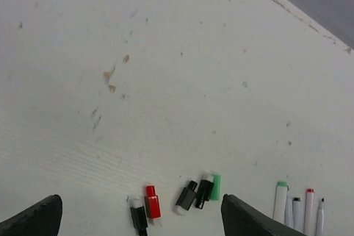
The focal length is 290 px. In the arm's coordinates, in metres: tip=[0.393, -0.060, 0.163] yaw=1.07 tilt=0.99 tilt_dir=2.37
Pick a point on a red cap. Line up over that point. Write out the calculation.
Red cap: pixel (153, 202)
Going straight down, the gripper lands at: (93, 192)
Offset right in the image: about 0.061 m
Offset up in the image: about -0.011 m
Image right, in the arm's axes = (cos(yaw), sin(yaw)) = (cos(1.07), sin(1.07)) = (0.480, 0.877)
Image up, in the arm's axes = (-sin(yaw), cos(yaw)) = (-0.877, 0.480)
Move = offset right * image right + offset up * image up = 0.061 * (0.480, 0.877) + (-0.011) * (-0.877, 0.480) = (0.039, 0.048) m
Target = tip + move = (0.393, -0.060) + (0.039, 0.048) = (0.432, -0.012) m
Length of the move = sqrt(0.039^2 + 0.048^2) = 0.062 m
Already lined up (within 0.02 m)? 0.062 >= 0.02, so no
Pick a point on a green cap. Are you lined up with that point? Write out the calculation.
Green cap: pixel (216, 186)
Going straight down, the gripper lands at: (93, 192)
Offset right in the image: about 0.142 m
Offset up in the image: about 0.005 m
Image right, in the arm's axes = (cos(yaw), sin(yaw)) = (cos(1.07), sin(1.07)) = (0.480, 0.877)
Image up, in the arm's axes = (-sin(yaw), cos(yaw)) = (-0.877, 0.480)
Move = offset right * image right + offset up * image up = 0.142 * (0.480, 0.877) + 0.005 * (-0.877, 0.480) = (0.064, 0.127) m
Target = tip + move = (0.393, -0.060) + (0.064, 0.127) = (0.457, 0.067) m
Length of the move = sqrt(0.064^2 + 0.127^2) = 0.142 m
Lined up (within 0.02 m)? 0.142 >= 0.02, so no
